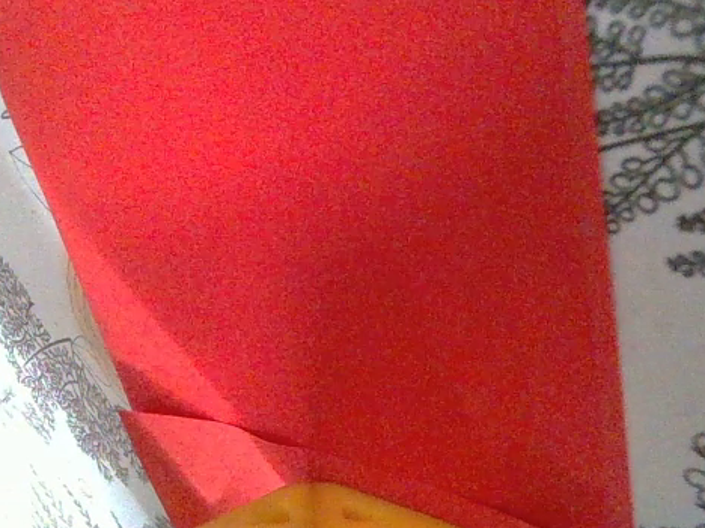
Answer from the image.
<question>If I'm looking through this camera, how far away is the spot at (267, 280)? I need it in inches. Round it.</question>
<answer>3</answer>
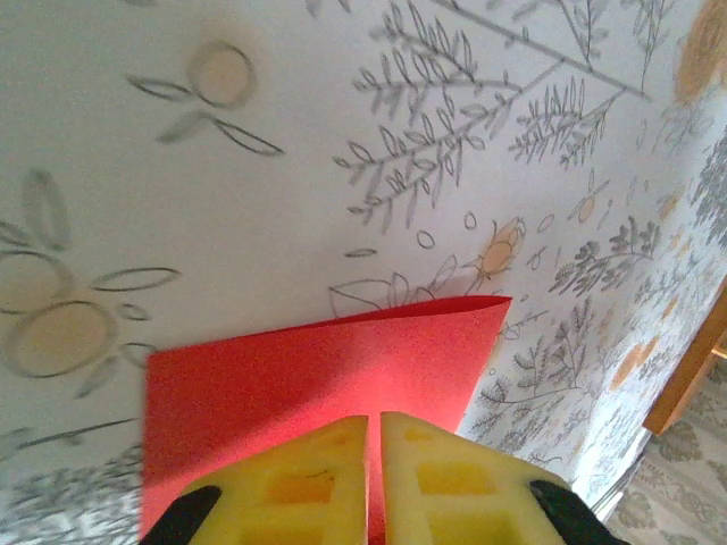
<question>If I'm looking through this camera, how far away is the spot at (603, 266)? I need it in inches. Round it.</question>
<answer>7</answer>
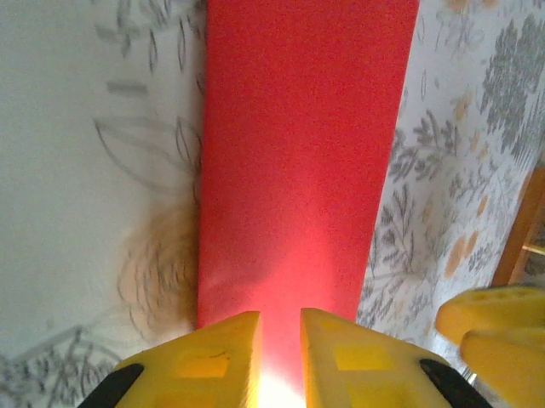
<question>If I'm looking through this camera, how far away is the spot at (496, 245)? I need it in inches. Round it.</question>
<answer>16</answer>
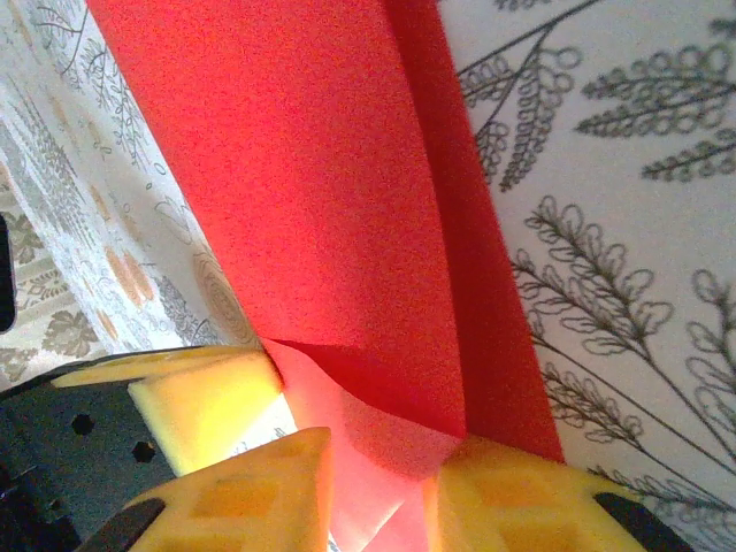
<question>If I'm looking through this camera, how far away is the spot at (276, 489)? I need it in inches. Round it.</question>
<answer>3</answer>
